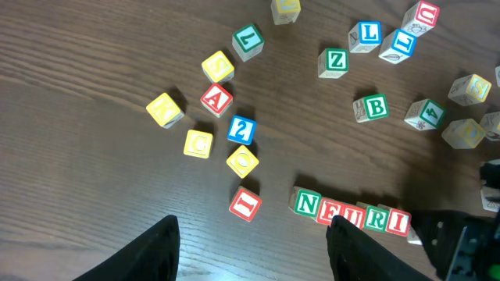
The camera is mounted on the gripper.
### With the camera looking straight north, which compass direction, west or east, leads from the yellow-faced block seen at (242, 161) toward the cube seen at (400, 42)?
east

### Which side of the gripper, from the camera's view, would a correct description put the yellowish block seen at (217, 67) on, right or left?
left

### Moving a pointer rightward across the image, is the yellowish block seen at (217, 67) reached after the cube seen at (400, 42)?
no

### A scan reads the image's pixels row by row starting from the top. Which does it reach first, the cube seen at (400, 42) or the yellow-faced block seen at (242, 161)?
the cube

